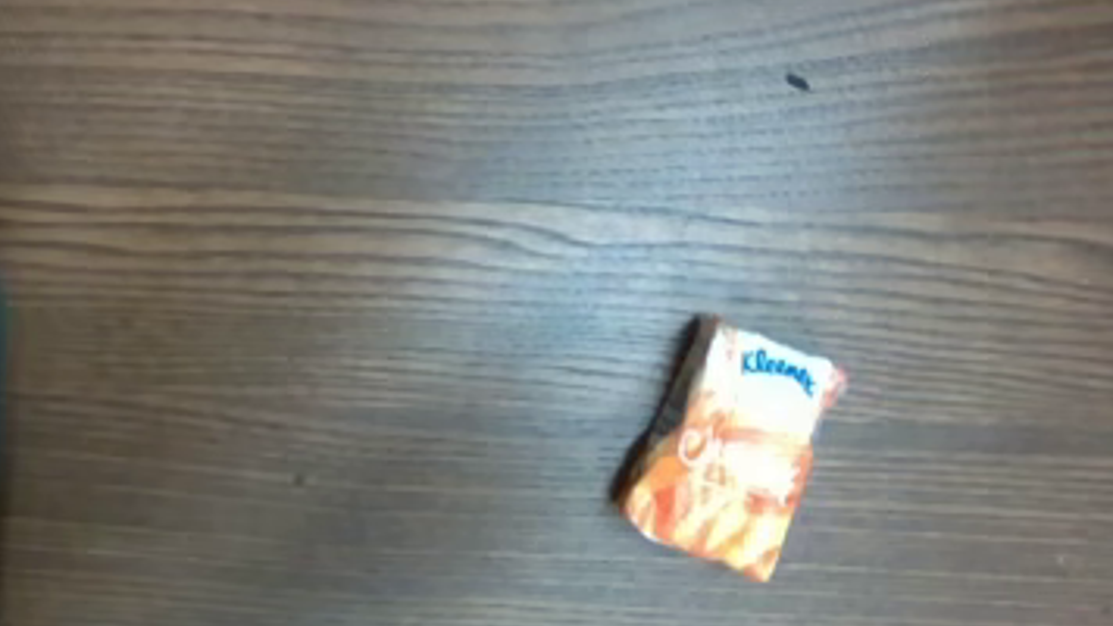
<question>Give me the width of the small orange tissue pack, please. Give it in millimeters. A rough figure will do.</question>
<answer>~49 mm.</answer>
<question>Before I go further, how long is the small orange tissue pack (millimeters)? A rough figure will do.</question>
<answer>~72 mm.</answer>
